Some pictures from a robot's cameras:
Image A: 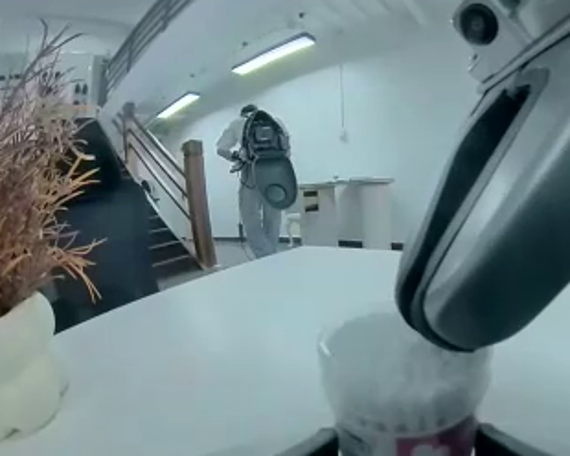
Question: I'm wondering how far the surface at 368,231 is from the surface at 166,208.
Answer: I'd say 10.1 feet.

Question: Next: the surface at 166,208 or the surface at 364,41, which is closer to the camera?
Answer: That would be the surface at 364,41.

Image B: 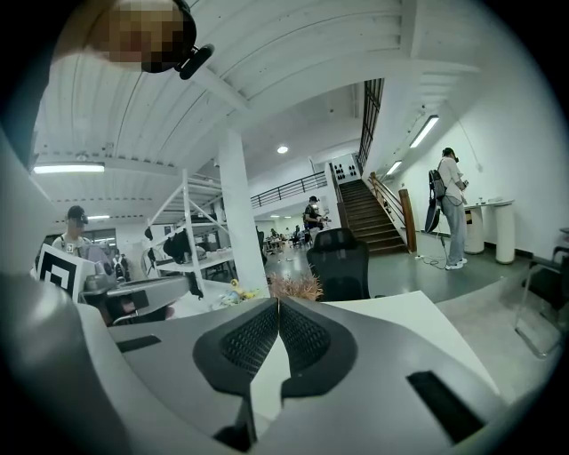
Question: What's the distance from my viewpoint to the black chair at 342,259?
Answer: It's 3.3 feet away.

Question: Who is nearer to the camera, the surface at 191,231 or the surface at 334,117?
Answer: It's the surface at 191,231.

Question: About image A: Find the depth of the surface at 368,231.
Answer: 8.6 feet or so.

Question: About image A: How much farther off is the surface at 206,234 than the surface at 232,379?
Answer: Around 9.4 feet, I think.

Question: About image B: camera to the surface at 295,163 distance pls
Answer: The depth is 21.3 feet.

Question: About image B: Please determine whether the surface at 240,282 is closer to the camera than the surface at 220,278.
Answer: Yes.

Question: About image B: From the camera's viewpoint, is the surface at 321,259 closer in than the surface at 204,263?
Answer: Yes.

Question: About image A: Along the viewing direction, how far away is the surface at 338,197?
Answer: I'd say 10.5 feet.

